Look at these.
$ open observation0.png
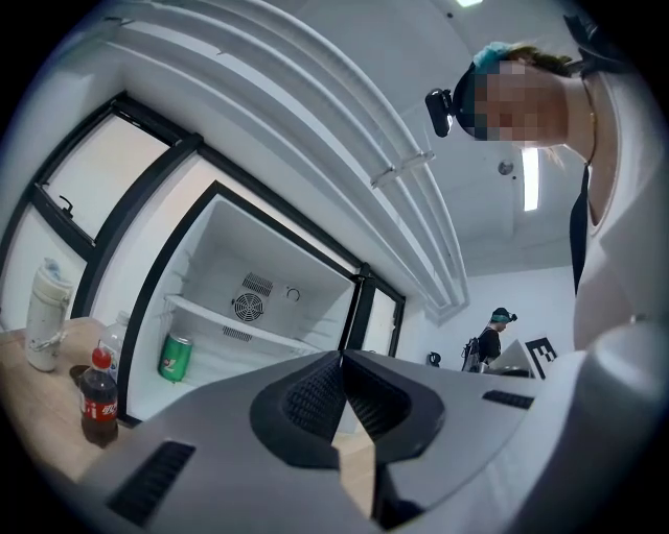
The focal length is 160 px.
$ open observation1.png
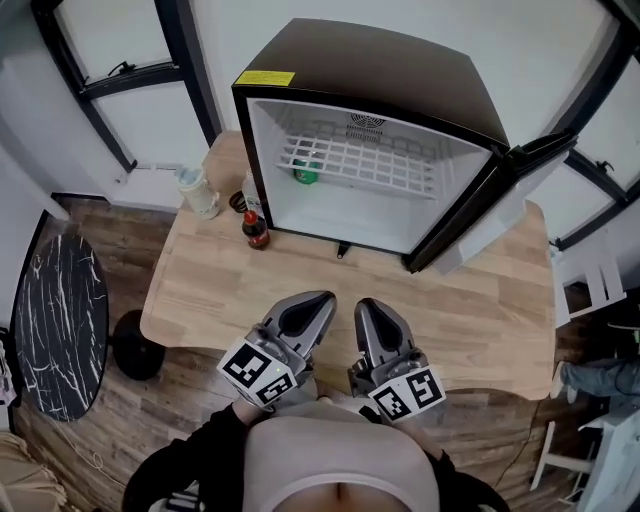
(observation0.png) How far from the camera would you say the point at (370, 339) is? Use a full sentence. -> The estimated depth of the point at (370, 339) from the camera is 1.475m.
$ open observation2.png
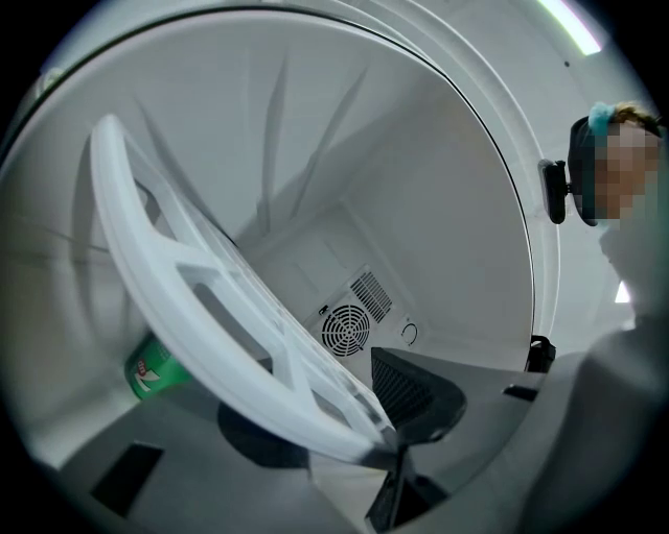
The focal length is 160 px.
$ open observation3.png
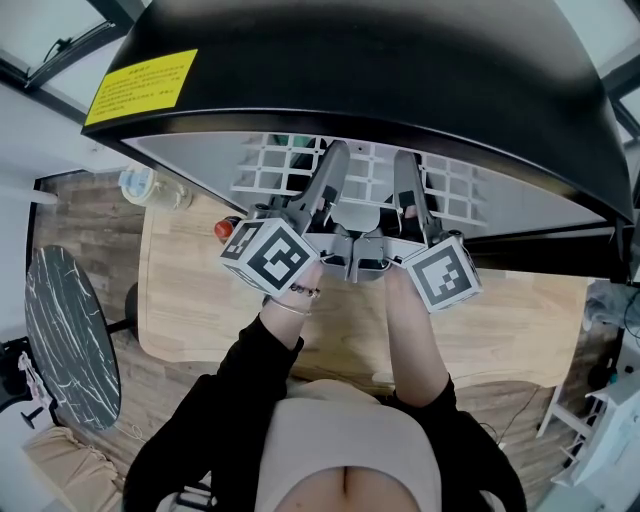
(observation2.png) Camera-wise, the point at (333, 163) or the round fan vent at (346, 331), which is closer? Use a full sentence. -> Depth-wise, of the point at (333, 163) and the round fan vent at (346, 331), the nearer is the point at (333, 163).
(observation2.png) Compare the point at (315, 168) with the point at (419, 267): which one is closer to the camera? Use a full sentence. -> In the comparison between the point at (315, 168) and the point at (419, 267), the closer to the camera is the point at (315, 168).
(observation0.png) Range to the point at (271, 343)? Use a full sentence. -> Judging by eye, the point at (271, 343) is 0.443m from the camera.
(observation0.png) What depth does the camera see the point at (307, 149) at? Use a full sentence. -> The depth of the point at (307, 149) is 0.843m.
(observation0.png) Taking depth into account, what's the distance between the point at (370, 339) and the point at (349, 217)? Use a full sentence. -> The point at (349, 217) lies at a distance from the point at (370, 339) of about 1.168m.
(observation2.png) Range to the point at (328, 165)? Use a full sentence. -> The photo places the point at (328, 165) at a depth of 0.112m.
